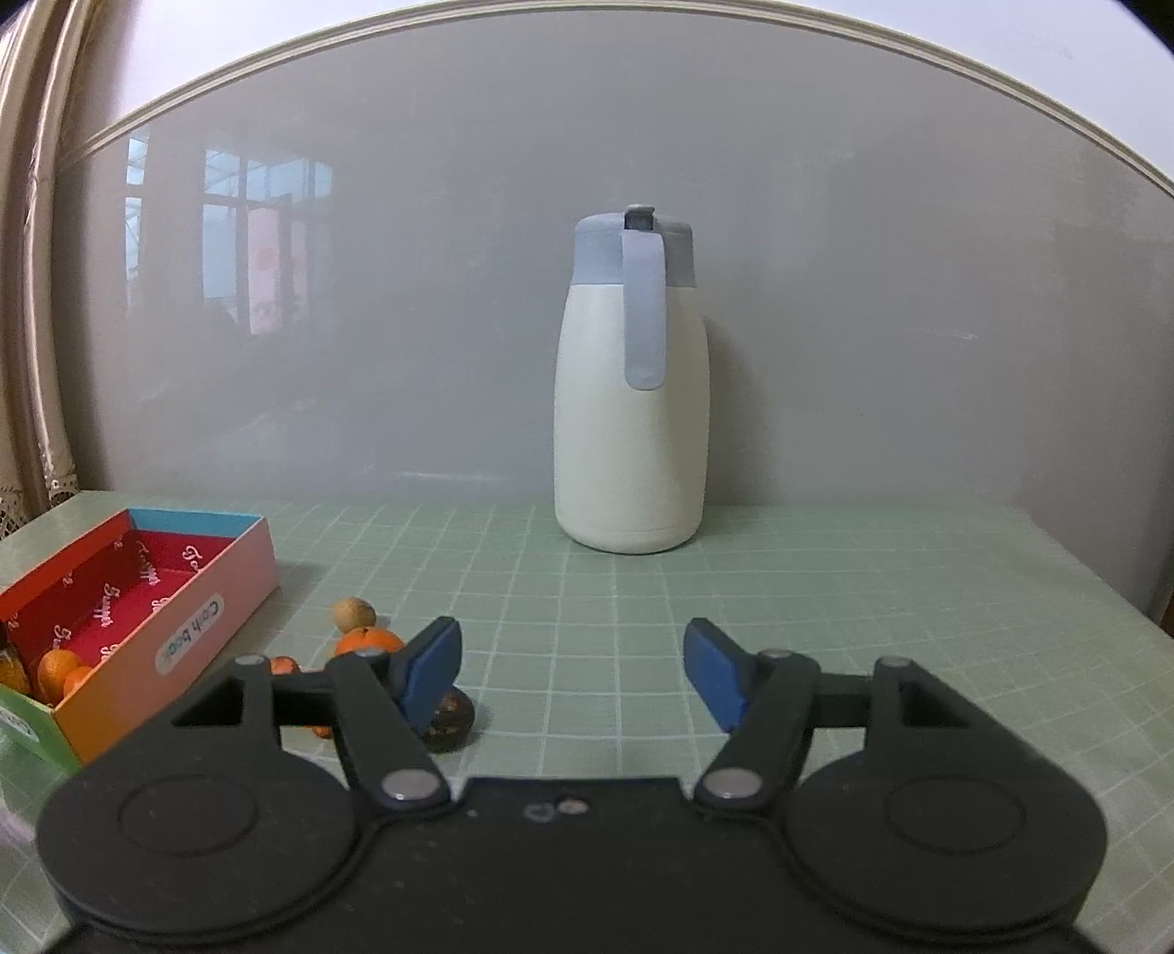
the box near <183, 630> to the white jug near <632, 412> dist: 34.6 centimetres
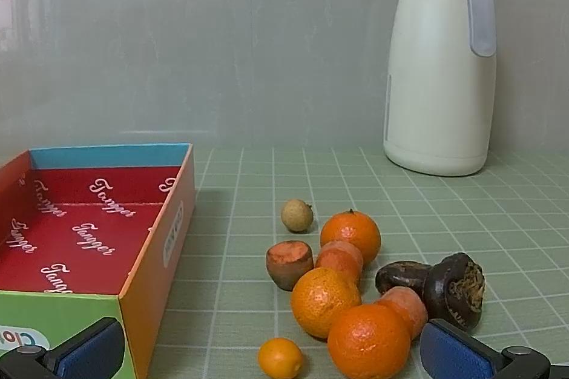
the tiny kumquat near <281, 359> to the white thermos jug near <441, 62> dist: 37.2 centimetres
